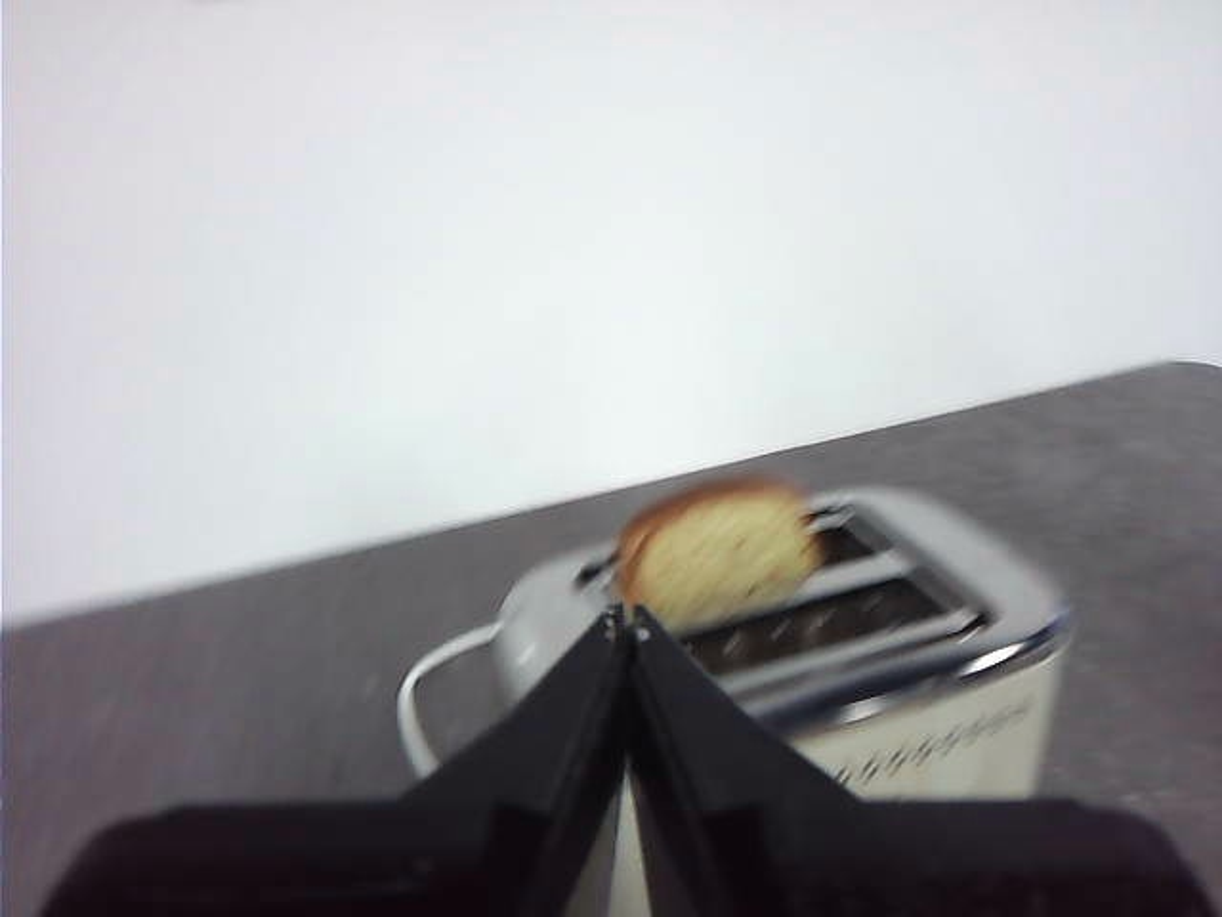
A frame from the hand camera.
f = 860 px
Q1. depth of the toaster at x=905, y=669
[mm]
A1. 363 millimetres

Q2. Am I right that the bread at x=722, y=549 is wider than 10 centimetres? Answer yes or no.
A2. no

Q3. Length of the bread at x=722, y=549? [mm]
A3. 101 millimetres

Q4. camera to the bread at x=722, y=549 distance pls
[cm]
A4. 42.4 centimetres

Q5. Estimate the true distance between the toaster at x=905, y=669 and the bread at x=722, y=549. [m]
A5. 0.102 metres

